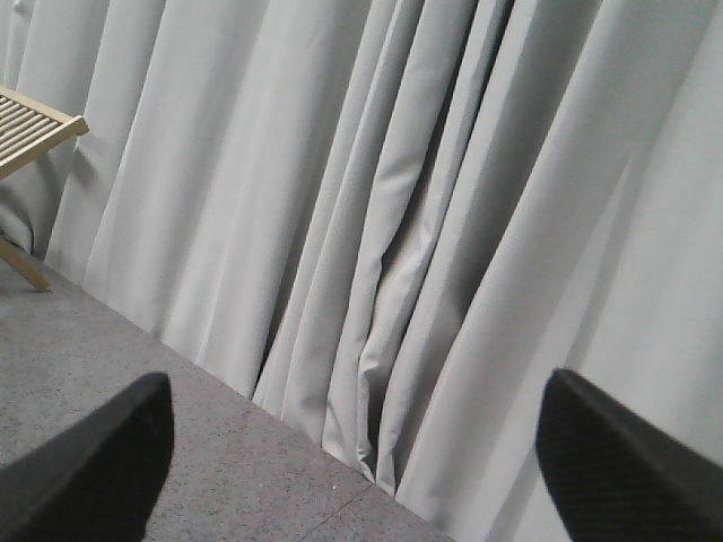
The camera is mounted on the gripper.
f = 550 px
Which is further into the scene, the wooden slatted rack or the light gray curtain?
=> wooden slatted rack
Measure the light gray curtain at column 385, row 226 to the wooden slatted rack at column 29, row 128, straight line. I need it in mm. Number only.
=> 567
